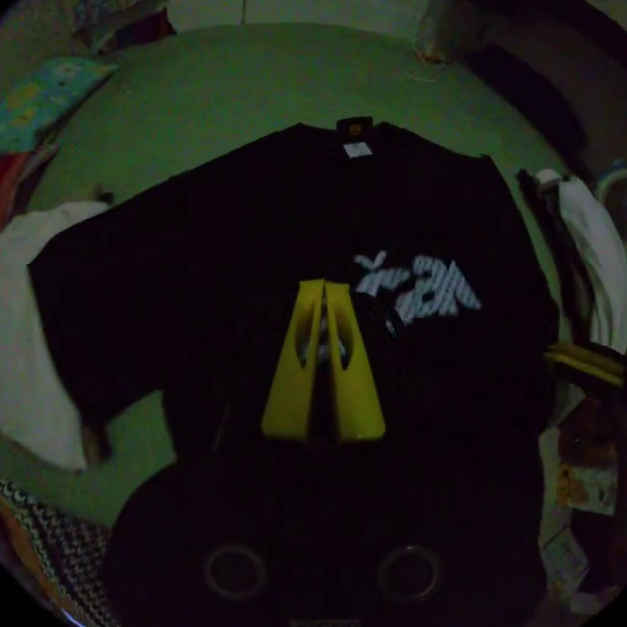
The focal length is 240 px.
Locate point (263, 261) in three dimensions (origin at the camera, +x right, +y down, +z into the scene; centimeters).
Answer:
(-5.4, -5.4, 24.6)

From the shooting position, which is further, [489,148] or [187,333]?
[489,148]

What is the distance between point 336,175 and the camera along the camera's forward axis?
10.68 inches

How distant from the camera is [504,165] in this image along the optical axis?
347 mm

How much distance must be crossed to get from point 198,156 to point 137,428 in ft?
1.156

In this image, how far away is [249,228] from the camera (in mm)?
251

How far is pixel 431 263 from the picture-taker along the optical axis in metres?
0.266

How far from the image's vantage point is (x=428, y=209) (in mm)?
268

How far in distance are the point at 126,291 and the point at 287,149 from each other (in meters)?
0.268

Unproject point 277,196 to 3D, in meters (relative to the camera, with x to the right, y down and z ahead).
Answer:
(-0.045, -0.137, 0.258)

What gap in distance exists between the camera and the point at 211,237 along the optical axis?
9.65 inches

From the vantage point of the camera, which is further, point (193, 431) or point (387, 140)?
point (387, 140)

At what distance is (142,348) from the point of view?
216 mm

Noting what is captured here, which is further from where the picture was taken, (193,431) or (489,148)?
(489,148)

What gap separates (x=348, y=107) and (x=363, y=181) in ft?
0.710

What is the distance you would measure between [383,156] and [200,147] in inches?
10.64

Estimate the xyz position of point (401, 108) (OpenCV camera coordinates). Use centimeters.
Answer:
(17.7, -42.4, 35.5)

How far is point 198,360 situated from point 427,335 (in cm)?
24.3

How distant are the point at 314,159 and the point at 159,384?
0.324 m

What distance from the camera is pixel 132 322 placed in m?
0.219

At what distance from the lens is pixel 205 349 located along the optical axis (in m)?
0.224
